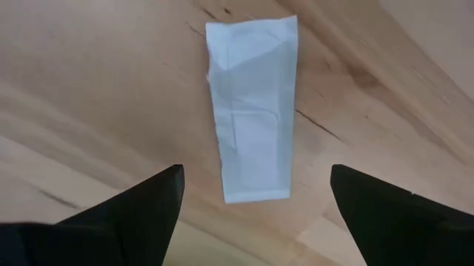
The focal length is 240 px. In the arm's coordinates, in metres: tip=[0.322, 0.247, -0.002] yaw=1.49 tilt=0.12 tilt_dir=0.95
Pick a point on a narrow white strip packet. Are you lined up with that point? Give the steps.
Narrow white strip packet: pixel (252, 46)
Where the gripper would land: (259, 172)
Gap right in the picture ≈ -0.005 m
Gap up in the picture ≈ 0.056 m
Picture right, in the arm's axes = (cos(yaw), sin(yaw)) = (cos(1.49), sin(1.49)) = (0.081, 0.997)
Picture up, in the arm's axes = (-sin(yaw), cos(yaw)) = (-0.997, 0.081)
Move = gap right × picture right + gap up × picture up = -0.005 × (0.081, 0.997) + 0.056 × (-0.997, 0.081) = (-0.056, 0.000) m
Target = tip + move = (0.322, 0.247) + (-0.056, 0.000) = (0.266, 0.247) m
Distance to move = √((-0.056)² + 0.000²) = 0.056 m
Lined up (within 0.02 m)? 0.056 ≥ 0.02, so no
